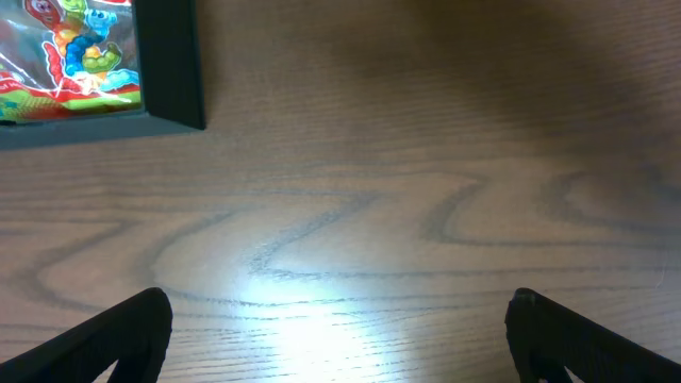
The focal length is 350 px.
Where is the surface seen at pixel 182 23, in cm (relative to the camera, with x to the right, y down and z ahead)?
(-11.1, -11.9, 24.6)

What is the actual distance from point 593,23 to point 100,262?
0.432 metres

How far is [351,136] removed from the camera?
0.270 meters

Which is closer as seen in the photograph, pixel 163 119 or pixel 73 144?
pixel 163 119

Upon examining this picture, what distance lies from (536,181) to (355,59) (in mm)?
170

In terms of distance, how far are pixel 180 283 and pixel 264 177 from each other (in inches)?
4.36

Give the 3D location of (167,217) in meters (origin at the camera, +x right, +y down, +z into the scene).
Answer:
(-0.136, 0.022, 0.277)

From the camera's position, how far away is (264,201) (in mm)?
274

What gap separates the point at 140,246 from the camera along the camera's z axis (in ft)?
0.913

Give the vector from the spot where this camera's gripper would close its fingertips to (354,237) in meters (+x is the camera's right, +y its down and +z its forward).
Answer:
(0.014, 0.003, 0.179)

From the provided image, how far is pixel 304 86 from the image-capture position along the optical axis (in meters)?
0.270

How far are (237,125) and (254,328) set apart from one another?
0.164 metres

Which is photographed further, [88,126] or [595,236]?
[595,236]

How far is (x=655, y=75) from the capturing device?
0.262 metres

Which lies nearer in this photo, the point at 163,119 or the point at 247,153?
the point at 163,119

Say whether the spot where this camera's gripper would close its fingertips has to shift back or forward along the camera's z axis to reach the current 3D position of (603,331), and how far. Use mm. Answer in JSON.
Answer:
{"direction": "back", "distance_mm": 27}

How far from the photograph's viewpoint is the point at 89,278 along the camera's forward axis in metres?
0.280

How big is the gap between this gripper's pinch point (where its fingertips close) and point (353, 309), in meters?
0.191

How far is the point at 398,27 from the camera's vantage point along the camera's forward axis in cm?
26.6

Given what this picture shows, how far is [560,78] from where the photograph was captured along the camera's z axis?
10.39 inches

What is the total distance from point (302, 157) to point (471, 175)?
0.436ft

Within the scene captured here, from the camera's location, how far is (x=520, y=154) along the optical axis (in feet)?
0.876

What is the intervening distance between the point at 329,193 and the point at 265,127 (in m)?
0.072

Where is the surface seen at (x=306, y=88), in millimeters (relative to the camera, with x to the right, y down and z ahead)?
(-24, -79, 270)

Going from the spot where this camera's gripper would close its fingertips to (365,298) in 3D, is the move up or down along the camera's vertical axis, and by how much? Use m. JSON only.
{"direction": "down", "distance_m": 0.052}
